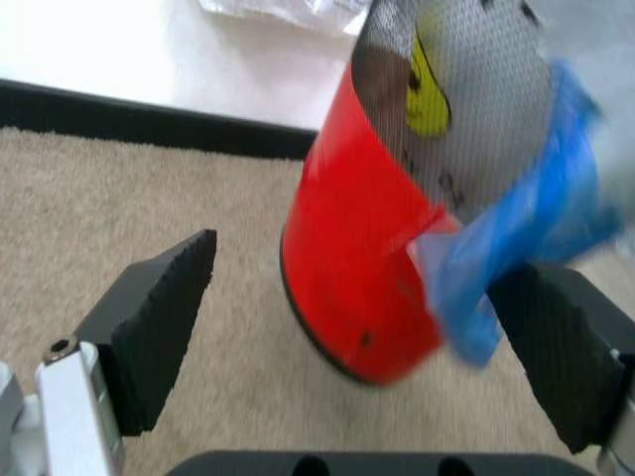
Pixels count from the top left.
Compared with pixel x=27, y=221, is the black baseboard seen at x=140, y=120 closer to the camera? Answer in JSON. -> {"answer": false}
